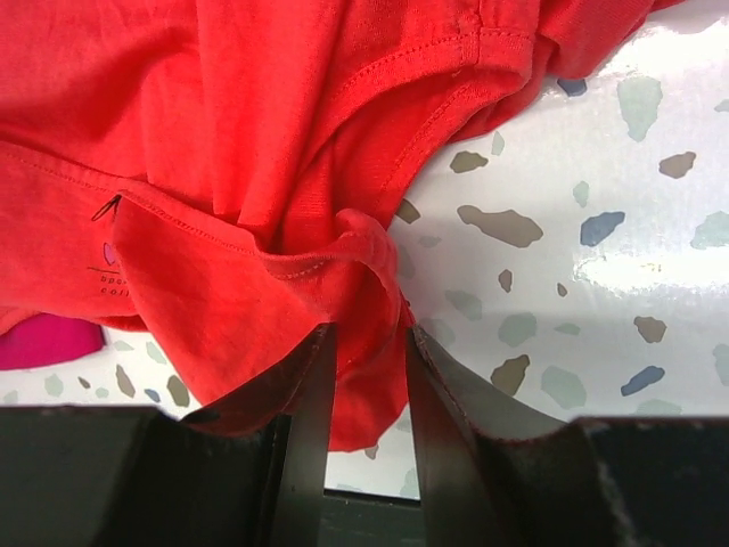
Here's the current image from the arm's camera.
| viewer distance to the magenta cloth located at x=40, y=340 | 10.3 inches |
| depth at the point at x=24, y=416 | 1.3 inches |
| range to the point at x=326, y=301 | 5.9 inches |
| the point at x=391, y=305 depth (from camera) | 6.0 inches |
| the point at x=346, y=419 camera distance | 6.7 inches |
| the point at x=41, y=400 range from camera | 11.6 inches |
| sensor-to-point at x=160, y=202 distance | 7.3 inches |
